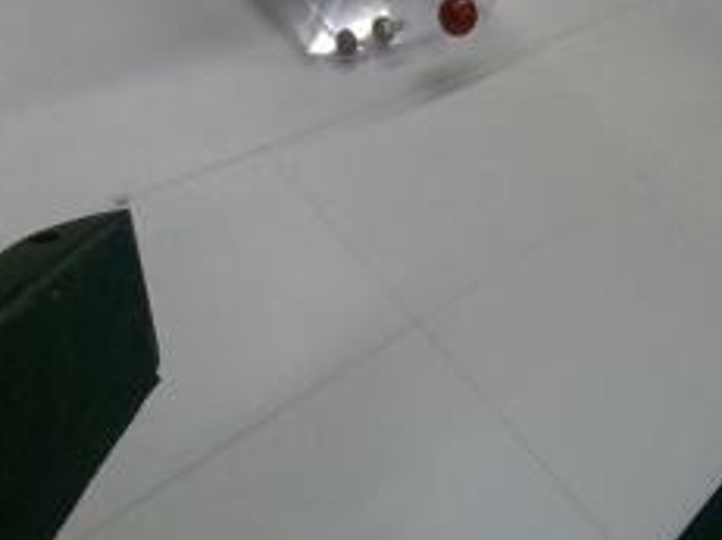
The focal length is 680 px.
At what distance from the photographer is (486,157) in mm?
284

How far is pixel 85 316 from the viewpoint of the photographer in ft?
0.258

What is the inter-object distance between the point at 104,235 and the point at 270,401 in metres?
0.127

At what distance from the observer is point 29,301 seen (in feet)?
0.229

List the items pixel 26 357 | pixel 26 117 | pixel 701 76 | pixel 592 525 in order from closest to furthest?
pixel 26 357, pixel 592 525, pixel 26 117, pixel 701 76

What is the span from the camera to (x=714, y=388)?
9.21 inches

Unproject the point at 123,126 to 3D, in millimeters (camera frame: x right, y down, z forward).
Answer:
(-85, -52, 259)

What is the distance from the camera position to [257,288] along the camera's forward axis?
226 mm

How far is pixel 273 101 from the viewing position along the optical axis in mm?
283

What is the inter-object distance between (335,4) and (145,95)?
82 millimetres

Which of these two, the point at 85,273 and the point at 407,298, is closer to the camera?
the point at 85,273

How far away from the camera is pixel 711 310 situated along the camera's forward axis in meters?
0.256

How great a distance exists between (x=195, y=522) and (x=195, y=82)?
0.175 metres

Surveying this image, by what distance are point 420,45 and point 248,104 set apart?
0.093 metres

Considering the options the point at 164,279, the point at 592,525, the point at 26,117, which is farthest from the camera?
the point at 26,117

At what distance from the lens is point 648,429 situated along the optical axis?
8.59 inches

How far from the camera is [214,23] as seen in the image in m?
0.305

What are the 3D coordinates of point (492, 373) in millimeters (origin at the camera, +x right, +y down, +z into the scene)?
(44, 34, 220)

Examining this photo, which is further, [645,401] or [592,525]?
[645,401]

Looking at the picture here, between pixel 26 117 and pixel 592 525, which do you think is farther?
pixel 26 117

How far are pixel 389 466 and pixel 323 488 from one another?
2.0 centimetres

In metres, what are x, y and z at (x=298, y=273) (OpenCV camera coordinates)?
(-0.020, 0.001, 0.232)

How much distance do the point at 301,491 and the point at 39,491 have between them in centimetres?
12.3
